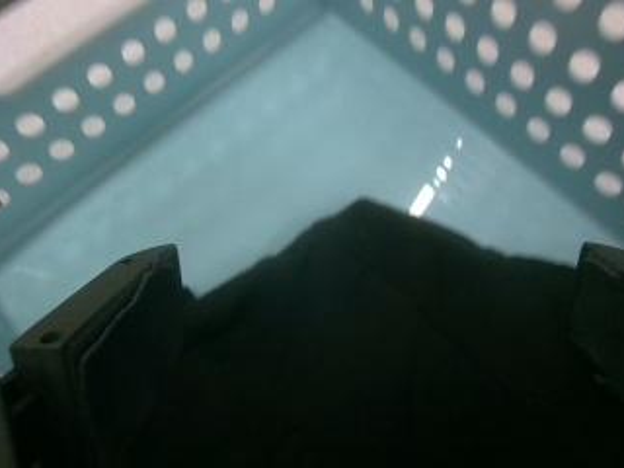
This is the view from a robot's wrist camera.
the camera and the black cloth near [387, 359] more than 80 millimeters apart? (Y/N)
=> Y
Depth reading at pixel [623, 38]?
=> 107 millimeters
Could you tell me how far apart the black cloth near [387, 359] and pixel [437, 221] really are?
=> 57 millimeters
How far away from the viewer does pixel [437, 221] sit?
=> 165 millimeters
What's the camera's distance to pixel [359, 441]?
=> 143 millimeters
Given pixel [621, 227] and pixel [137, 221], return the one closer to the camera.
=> pixel [621, 227]
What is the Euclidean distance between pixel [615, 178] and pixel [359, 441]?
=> 124 millimeters
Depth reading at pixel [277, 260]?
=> 168 millimeters
